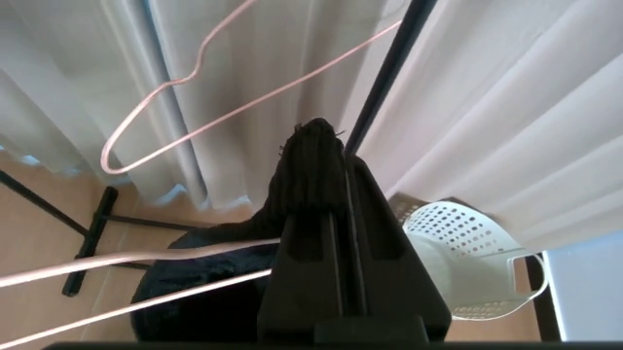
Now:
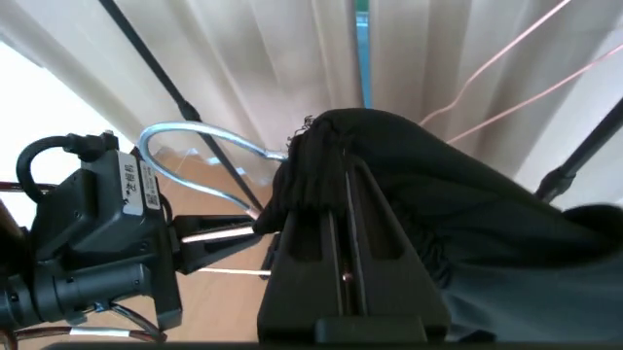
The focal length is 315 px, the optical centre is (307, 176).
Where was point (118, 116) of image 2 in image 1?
out of view
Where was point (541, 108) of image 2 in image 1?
[341, 82]
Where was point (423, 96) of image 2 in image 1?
[235, 64]
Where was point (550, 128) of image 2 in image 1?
[350, 102]
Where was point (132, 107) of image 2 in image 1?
out of view
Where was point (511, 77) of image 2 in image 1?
[315, 48]
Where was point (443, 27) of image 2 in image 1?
out of view
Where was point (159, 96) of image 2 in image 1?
out of view
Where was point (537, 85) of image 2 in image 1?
[336, 58]
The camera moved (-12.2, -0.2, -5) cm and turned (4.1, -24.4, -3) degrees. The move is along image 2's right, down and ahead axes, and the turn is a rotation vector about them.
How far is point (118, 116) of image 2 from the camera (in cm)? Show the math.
Match in image 1: out of view, so can't triangulate
Depth: about 153.5 cm
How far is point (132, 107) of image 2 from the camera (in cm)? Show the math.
Match in image 1: out of view, so can't triangulate
Depth: about 140.6 cm
